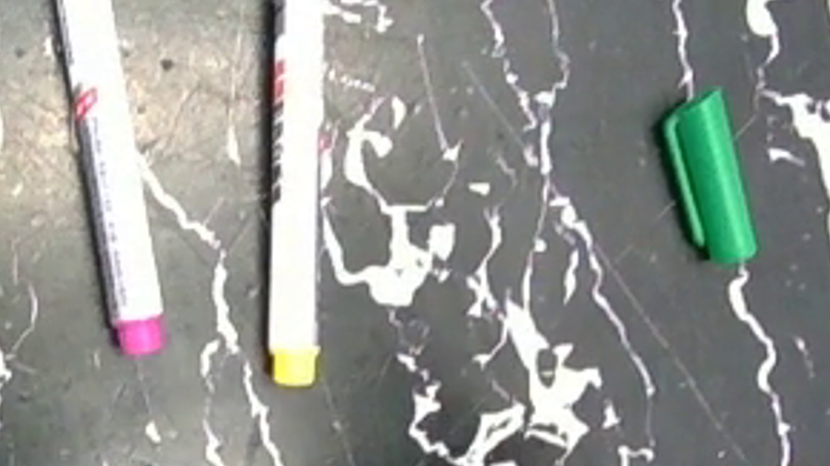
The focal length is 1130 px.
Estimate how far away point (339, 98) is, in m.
0.246
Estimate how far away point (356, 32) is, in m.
0.245
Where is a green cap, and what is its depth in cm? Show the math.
Location: (702, 150)
Edges: (690, 104), (729, 262)
Apparent size = sqrt((729 - 690)^2 + (262 - 104)^2) = 163 px
Real size ≈ 4.0 cm
Distance from the camera = focal length * real size / apparent size = 1130 * 4.0 / 163 = 27.7 cm
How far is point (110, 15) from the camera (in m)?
0.219
